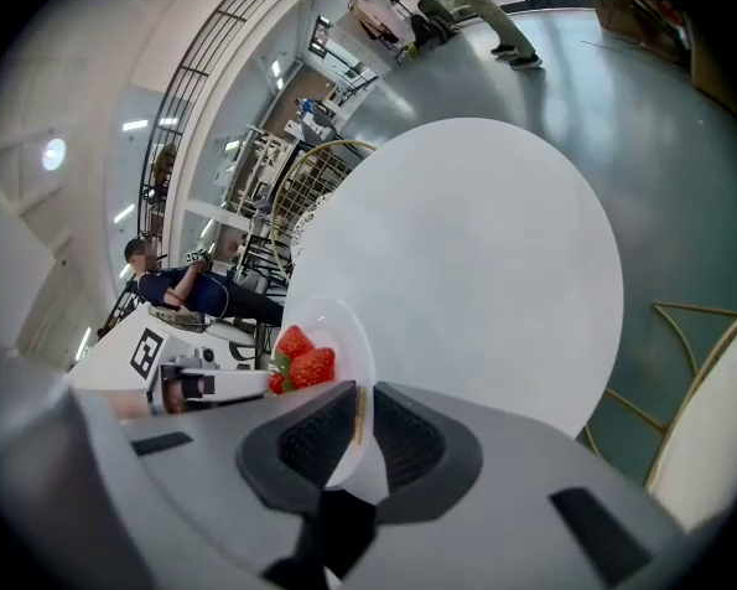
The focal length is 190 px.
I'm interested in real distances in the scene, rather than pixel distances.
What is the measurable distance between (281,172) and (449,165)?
1.633 metres

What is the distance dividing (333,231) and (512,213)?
323 millimetres

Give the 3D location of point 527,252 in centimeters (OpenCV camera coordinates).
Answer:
(12.1, -3.3, 11.7)

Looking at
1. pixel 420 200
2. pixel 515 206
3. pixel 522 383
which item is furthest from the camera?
pixel 420 200

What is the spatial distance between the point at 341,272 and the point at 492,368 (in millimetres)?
260

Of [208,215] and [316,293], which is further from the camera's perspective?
[208,215]

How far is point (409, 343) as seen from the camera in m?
0.180

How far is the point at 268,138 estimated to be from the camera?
9.202 feet

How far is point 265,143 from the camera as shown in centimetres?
292.6

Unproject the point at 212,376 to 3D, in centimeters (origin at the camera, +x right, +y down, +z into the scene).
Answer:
(-15.1, 7.9, 14.1)

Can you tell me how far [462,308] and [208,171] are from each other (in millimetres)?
5726

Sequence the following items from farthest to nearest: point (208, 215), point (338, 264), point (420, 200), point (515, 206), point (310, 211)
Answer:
point (208, 215), point (310, 211), point (338, 264), point (420, 200), point (515, 206)

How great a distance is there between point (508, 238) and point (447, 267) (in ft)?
0.194

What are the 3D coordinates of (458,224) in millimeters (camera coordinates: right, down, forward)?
(90, -70, 170)

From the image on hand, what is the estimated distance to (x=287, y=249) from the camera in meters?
2.832

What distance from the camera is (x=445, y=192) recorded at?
0.190 meters

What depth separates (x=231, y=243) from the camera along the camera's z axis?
82.68 inches

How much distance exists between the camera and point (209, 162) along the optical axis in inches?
120.05

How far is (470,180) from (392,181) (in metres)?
0.140

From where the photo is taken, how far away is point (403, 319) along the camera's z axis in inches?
7.63

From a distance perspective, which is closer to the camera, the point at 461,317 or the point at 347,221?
the point at 461,317

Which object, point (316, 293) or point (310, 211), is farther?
point (310, 211)

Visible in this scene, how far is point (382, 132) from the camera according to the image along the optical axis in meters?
1.907
